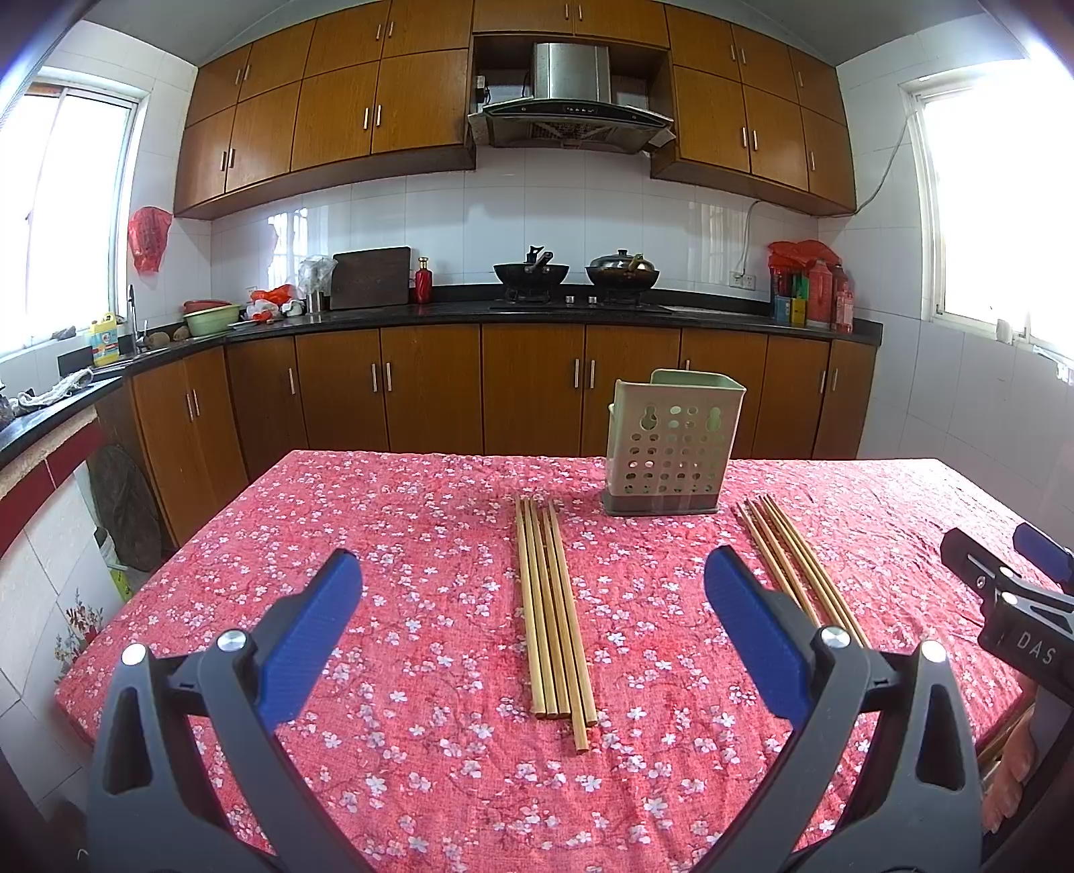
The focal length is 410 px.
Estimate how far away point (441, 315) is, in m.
1.45
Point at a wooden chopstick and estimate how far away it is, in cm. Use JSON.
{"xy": [557, 540], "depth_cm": 38.1}
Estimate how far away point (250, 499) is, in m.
0.42
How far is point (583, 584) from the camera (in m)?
0.33
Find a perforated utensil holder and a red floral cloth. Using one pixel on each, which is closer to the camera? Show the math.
Perforated utensil holder: at (672, 428), depth ≈ 39.6 cm
Red floral cloth: at (415, 741), depth ≈ 18.4 cm
Depths: 18.4 < 39.6
Closer: red floral cloth
